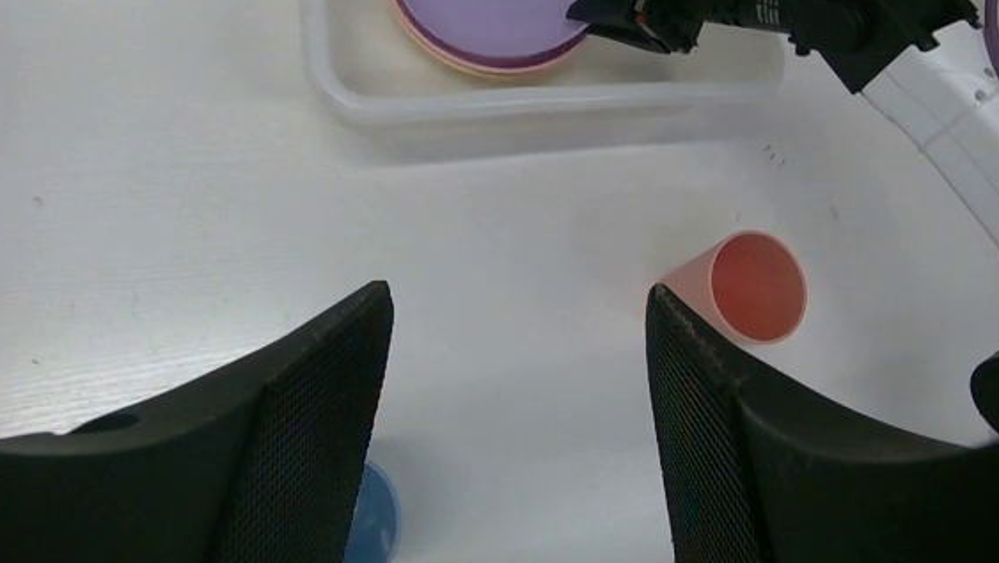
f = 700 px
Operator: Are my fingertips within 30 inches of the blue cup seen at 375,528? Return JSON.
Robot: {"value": true}
